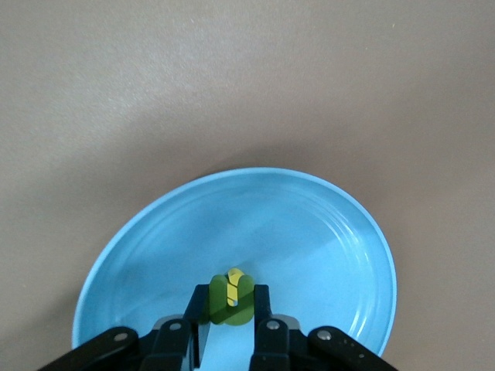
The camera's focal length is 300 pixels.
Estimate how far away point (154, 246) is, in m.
0.173
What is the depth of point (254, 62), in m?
0.174
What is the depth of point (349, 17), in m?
0.182
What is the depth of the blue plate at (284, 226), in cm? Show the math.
Actual size ≈ 17.6 cm
Opposite edges: (99, 255), (393, 263)
Size in pixels = √((393 - 99)² + (263 - 255)²) = 294 px
Depth = focal length · actual size / size in pixels = 300 · 17.6 / 294 = 18.0 cm
